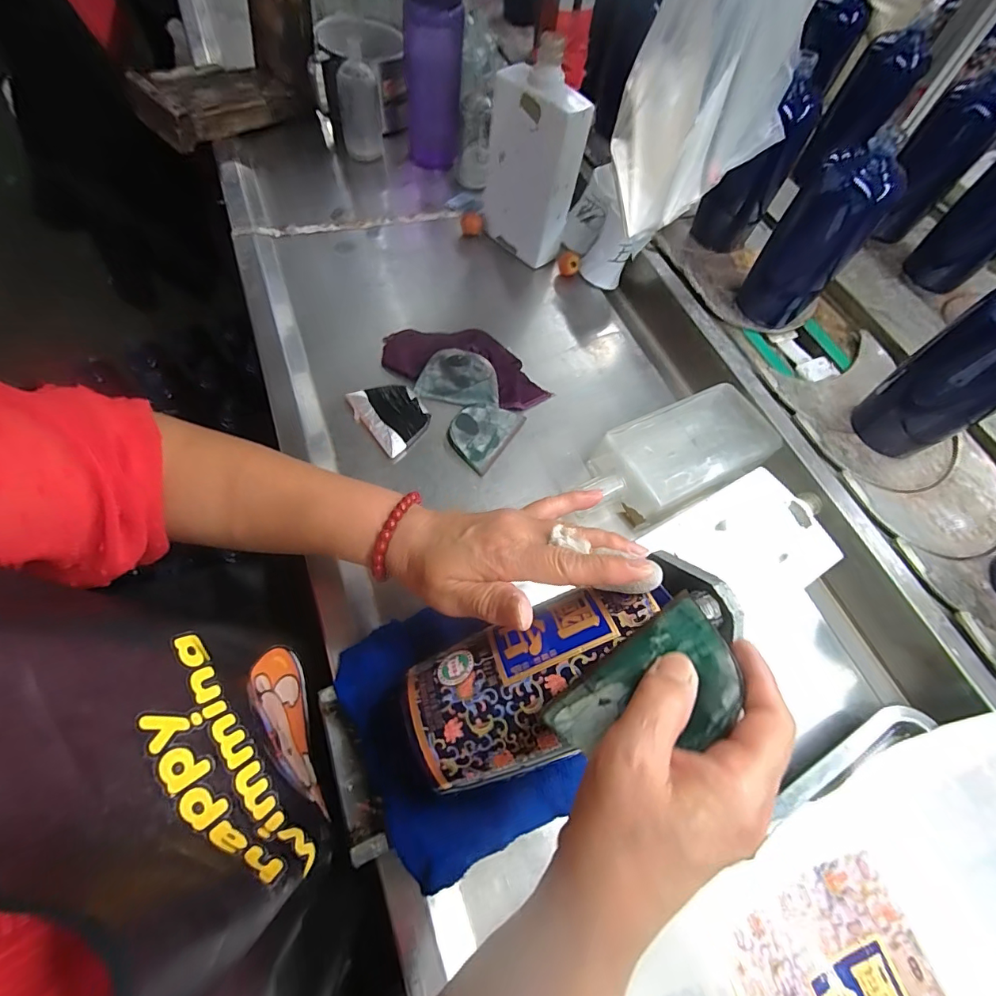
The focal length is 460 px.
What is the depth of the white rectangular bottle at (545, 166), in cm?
54.2
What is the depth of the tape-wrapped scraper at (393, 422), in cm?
45.7
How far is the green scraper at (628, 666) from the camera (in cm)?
21.8
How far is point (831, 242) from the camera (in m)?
0.460
